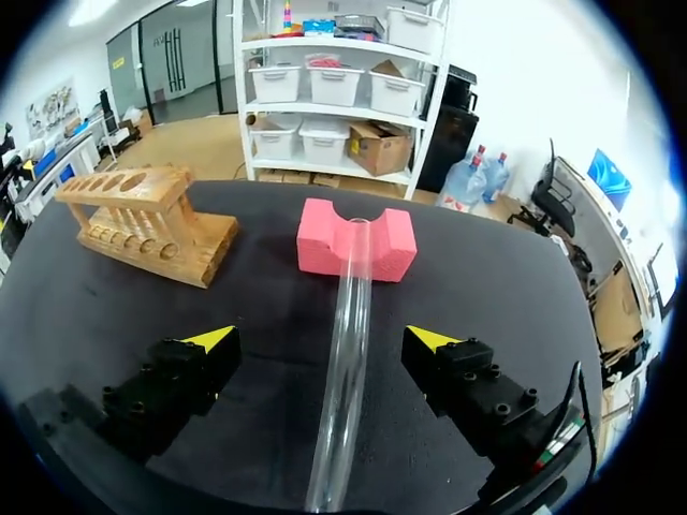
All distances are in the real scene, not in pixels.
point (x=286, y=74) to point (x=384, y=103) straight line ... 56.8 cm.
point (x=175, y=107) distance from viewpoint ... 253.2 cm.
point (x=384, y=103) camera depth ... 103.2 cm.
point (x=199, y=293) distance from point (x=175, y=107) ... 413.0 cm.
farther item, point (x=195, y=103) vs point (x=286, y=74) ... Point (x=195, y=103).
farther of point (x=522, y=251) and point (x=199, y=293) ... Point (x=522, y=251).
